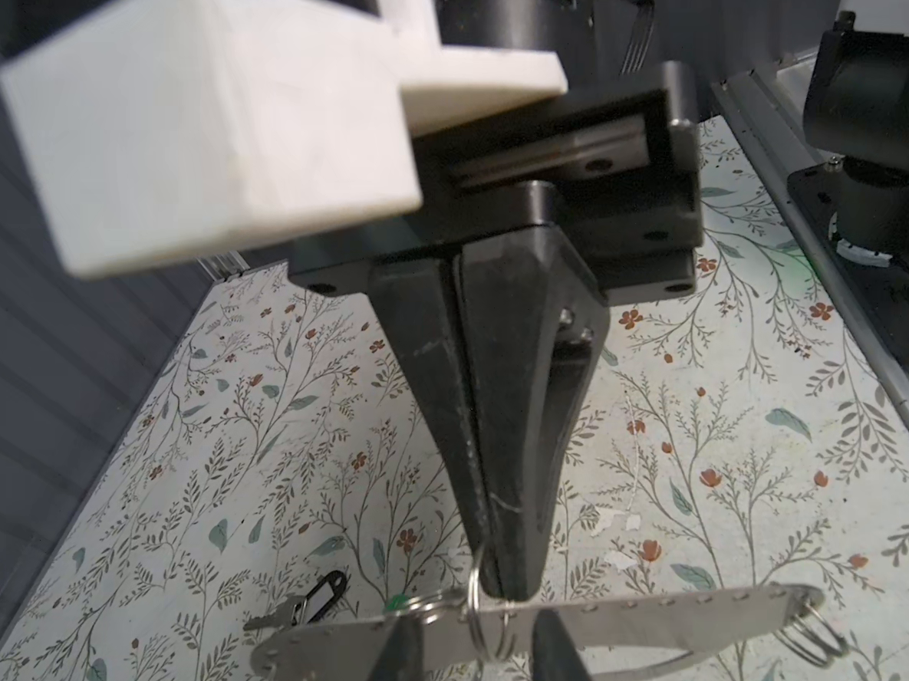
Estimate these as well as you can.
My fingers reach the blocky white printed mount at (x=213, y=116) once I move 2.1 centimetres to the left, 8.4 centimetres up and 1.5 centimetres back.
